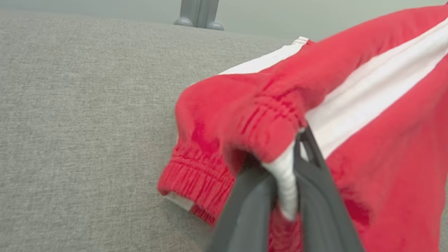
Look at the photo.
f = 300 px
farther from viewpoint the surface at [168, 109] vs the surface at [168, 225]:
surface at [168, 109]
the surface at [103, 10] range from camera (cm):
60.3
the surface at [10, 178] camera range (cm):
17.4
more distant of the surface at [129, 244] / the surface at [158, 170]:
surface at [158, 170]
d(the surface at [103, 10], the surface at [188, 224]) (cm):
55.8
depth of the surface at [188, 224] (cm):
17.3
